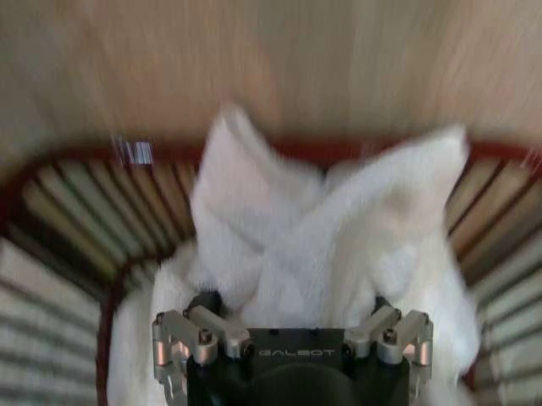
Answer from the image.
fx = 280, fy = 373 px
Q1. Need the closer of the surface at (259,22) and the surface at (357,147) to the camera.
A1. the surface at (259,22)

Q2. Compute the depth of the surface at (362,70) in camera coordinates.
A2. ~7.1 inches

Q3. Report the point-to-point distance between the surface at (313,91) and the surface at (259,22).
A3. ~2.0 inches

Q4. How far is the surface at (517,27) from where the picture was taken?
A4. ~6.4 inches

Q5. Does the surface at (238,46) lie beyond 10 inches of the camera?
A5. no

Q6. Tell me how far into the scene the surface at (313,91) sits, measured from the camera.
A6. ~7.5 inches

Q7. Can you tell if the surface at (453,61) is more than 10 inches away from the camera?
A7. no

